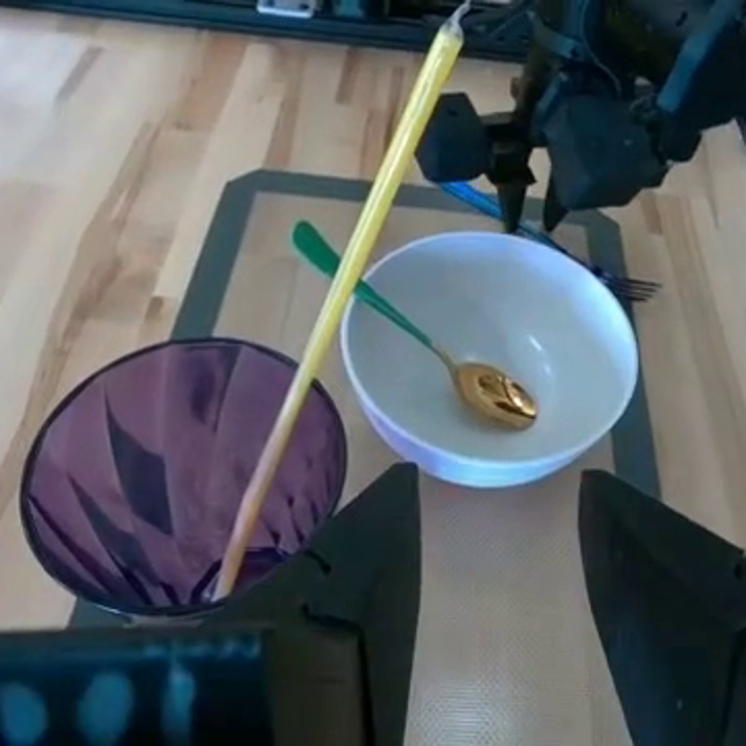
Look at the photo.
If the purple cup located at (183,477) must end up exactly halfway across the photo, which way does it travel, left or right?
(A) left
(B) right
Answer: (B) right
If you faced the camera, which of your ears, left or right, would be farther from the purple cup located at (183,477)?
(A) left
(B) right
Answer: (A) left
